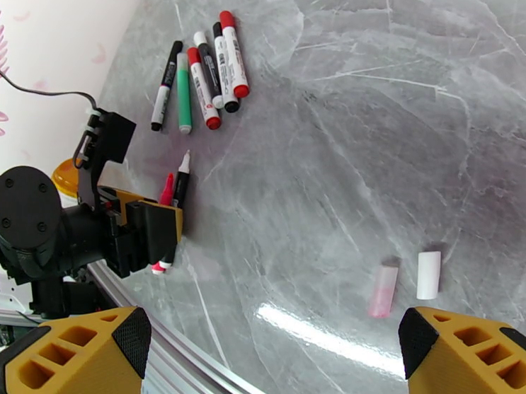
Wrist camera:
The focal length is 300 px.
**Am I, at my fingertips, closer than 8 centimetres to the opaque white cap located at (429, 260)? Answer in JSON.**
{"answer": false}

**Am I, at my fingertips, closer than 20 centimetres to the stubby pinkish pen cap located at (386, 278)? Answer in JSON.**
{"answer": true}

